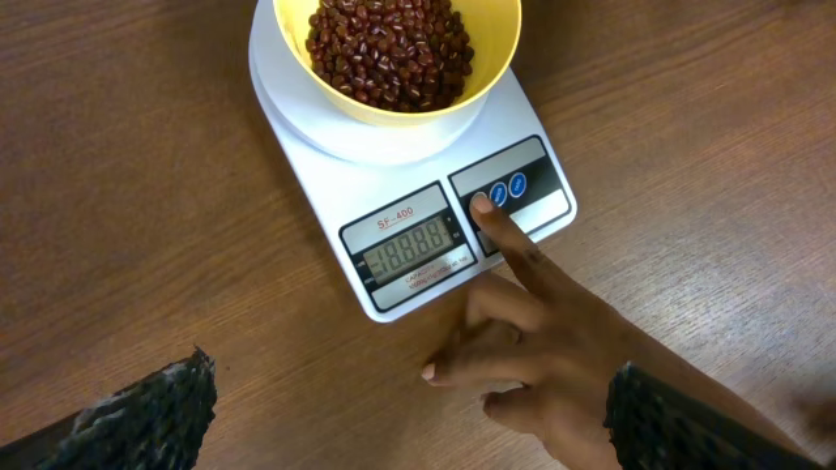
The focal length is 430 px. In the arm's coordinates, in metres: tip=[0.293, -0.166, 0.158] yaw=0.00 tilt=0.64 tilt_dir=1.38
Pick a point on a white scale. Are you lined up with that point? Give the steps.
White scale: pixel (393, 180)
Where the gripper would land if it went straight down: (378, 336)
Offset right in the image ≈ 0.006 m
Offset up in the image ≈ 0.092 m
Image right, in the arm's axes = (cos(yaw), sin(yaw)) = (cos(0.00), sin(0.00)) = (1.000, 0.000)
Image up, in the arm's axes = (-sin(yaw), cos(yaw)) = (0.000, 1.000)
Move = offset right × image right + offset up × image up = 0.006 × (1.000, 0.000) + 0.092 × (0.000, 1.000) = (0.006, 0.092) m
New position = tip + move = (0.293, -0.166) + (0.006, 0.092) = (0.299, -0.074) m
Length of the move = √(0.006² + 0.092²) = 0.092 m
Lined up (within 0.02 m)? 0.092 ≥ 0.02, so no
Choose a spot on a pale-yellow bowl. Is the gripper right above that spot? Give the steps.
Pale-yellow bowl: pixel (489, 28)
Where the gripper would land if it went straight down: (378, 336)
Offset right in the image ≈ 0.055 m
Offset up in the image ≈ 0.170 m
Image right, in the arm's axes = (cos(yaw), sin(yaw)) = (cos(0.00), sin(0.00)) = (1.000, 0.000)
Image up, in the arm's axes = (-sin(yaw), cos(yaw)) = (0.000, 1.000)
Move = offset right × image right + offset up × image up = 0.055 × (1.000, 0.000) + 0.170 × (0.000, 1.000) = (0.055, 0.170) m
New position = tip + move = (0.293, -0.166) + (0.055, 0.170) = (0.348, 0.004) m
Length of the move = √(0.055² + 0.170²) = 0.179 m
Lined up (within 0.02 m)? 0.179 ≥ 0.02, so no
